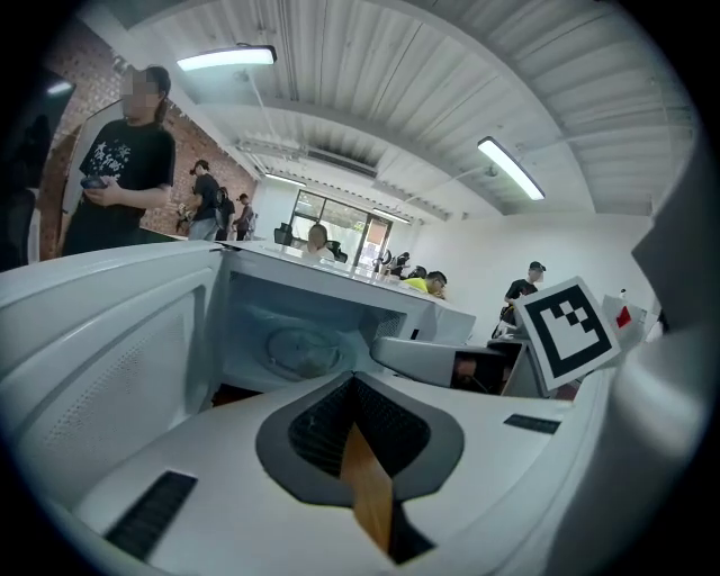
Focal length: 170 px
(1) Depth to the surface at <492, 276>, please. I need it in m.
Solution: It's roughly 2.77m from the lens.
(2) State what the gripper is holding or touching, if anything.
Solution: I can't tell for sure, but a flat, brown, wood-coloured piece is visible at the dark opening in the gripper.
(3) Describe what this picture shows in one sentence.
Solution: A fisheye view from a gripper looks toward an open white microwave in a bright room with several people and a black-and-white square marker on the right.
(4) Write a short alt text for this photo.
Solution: Gripper facing an open microwave in a busy room
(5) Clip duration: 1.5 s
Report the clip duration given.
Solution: 1.5 s
